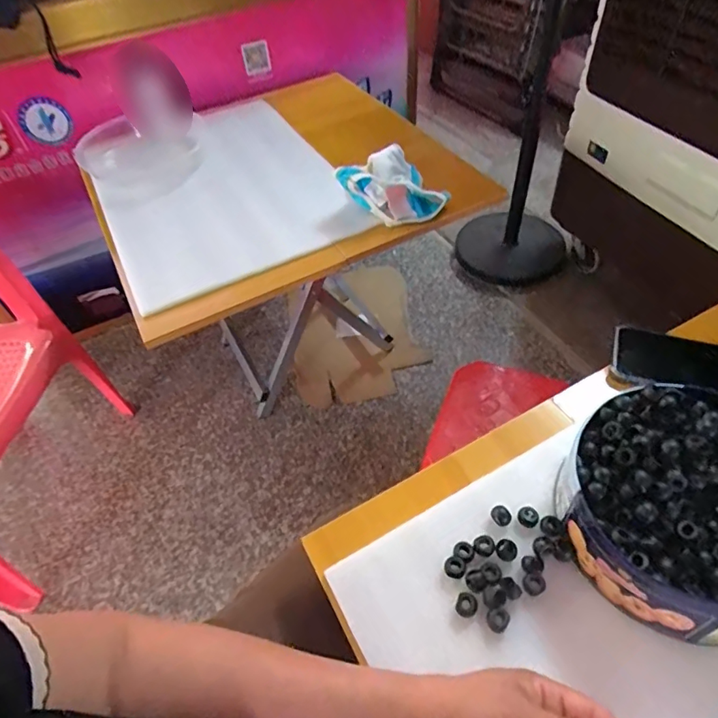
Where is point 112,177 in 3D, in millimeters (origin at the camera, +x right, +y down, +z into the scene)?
(-449, -330, 901)

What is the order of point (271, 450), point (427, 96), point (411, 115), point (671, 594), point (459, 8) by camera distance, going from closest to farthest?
point (671, 594) < point (271, 450) < point (411, 115) < point (459, 8) < point (427, 96)

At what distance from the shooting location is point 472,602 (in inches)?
15.63

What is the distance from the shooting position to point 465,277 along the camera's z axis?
145.5 cm

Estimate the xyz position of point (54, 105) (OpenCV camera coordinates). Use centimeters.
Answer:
(-68.1, -56.7, 110.5)

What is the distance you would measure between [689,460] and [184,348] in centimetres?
116.0

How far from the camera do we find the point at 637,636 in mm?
381

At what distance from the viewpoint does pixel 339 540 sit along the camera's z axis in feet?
1.513

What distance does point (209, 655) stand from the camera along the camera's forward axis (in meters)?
0.340

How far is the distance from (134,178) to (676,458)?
92.2 cm

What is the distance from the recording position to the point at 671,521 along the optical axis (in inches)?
14.79

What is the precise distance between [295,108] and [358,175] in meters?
0.445

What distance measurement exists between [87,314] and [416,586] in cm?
129.7

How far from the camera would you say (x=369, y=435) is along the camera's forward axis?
112.1 cm

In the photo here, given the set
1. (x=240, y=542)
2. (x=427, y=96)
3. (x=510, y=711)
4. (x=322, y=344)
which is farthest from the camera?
(x=427, y=96)

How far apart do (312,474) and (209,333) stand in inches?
20.26

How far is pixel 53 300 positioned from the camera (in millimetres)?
1330

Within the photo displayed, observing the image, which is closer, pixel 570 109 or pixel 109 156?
pixel 109 156

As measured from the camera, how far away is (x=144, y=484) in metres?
1.078

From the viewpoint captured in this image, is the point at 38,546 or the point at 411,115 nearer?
the point at 38,546

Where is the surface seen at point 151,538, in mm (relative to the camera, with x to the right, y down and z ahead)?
(-418, 362, 995)

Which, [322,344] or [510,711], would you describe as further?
[322,344]

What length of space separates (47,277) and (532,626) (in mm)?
1379
